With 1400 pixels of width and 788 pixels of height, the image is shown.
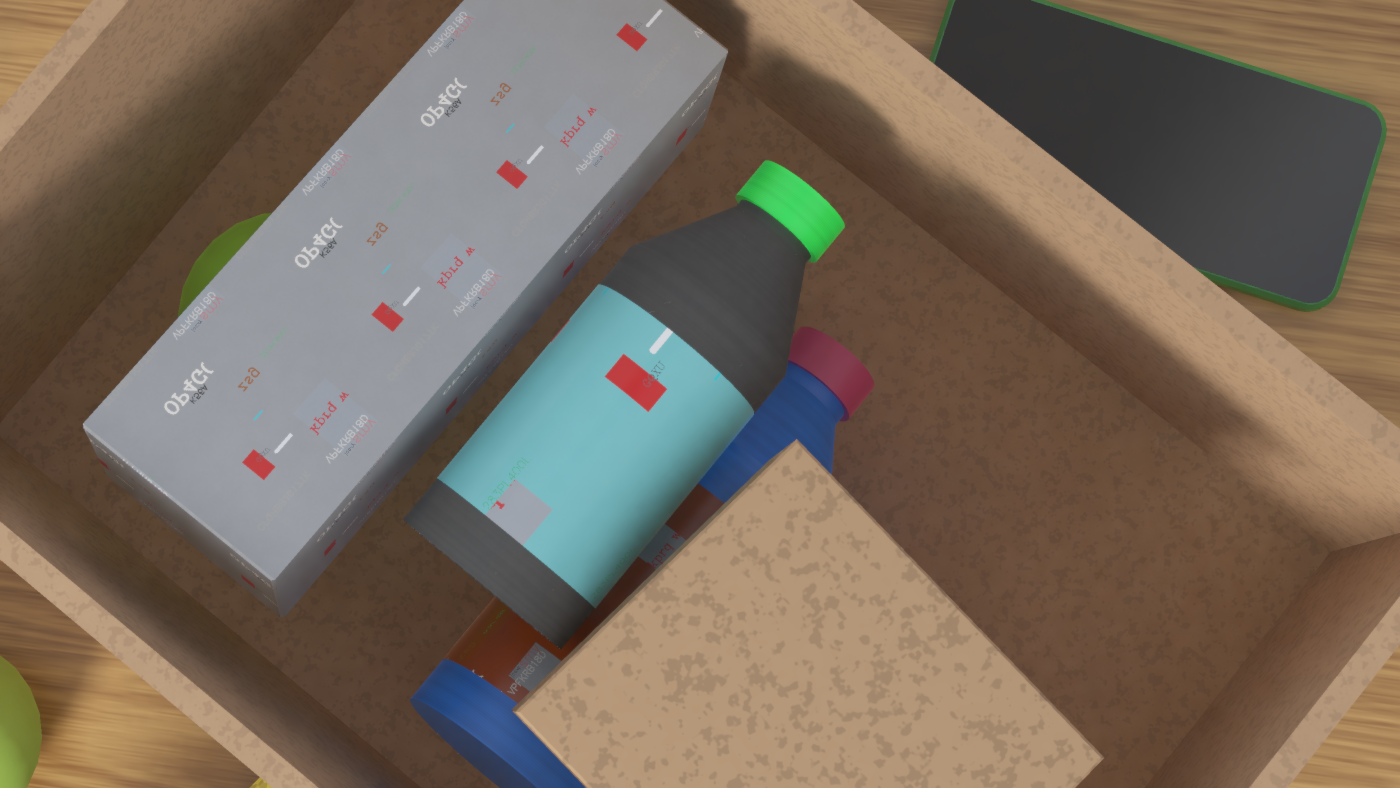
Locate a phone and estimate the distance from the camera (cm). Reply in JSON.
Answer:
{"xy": [1181, 140], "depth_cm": 88.6}

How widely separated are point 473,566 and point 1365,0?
1.223 ft

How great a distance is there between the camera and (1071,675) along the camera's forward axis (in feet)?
2.860

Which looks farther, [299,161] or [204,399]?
[299,161]

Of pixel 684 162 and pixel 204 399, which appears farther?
pixel 684 162

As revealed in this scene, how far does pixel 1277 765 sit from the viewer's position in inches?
27.64

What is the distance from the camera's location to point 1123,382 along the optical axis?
875 mm

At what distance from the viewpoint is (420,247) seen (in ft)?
2.494

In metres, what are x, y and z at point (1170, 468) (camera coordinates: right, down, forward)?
(0.153, 0.024, 0.879)

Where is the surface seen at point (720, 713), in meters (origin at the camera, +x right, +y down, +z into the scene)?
(0.005, 0.084, 0.707)

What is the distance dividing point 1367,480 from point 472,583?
292mm

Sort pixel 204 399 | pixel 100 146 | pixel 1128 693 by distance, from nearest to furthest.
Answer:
1. pixel 204 399
2. pixel 100 146
3. pixel 1128 693

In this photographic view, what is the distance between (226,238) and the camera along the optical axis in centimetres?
83.8

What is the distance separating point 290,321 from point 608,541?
108 mm

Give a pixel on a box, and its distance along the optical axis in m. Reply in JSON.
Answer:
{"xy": [798, 665], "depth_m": 0.710}

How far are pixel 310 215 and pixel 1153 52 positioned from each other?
0.973 feet

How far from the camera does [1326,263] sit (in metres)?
0.880

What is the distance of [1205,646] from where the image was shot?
87.2cm

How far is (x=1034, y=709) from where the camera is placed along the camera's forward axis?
0.714m
